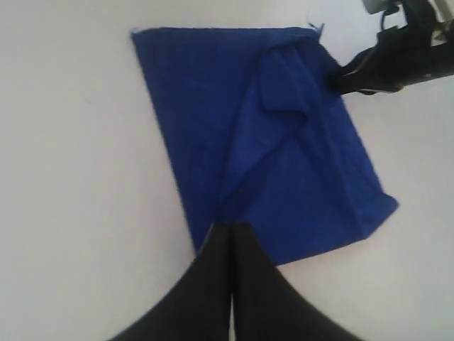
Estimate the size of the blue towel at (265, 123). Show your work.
True span ≈ 31.2 cm
Opposite edges: (237, 29), (305, 256)
Apparent span = √((305 - 237)² + (256 - 29)²) = 237 px
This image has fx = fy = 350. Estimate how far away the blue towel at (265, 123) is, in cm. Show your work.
Depth = focal length · true span / apparent span = 350 · 31.2 / 237 = 46.1 cm
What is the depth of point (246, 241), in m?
0.100
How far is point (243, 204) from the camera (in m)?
0.389
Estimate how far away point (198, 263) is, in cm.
8.8
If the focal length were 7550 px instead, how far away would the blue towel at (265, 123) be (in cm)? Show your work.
Depth = focal length · true span / apparent span = 7550 · 31.2 / 237 = 993.9 cm
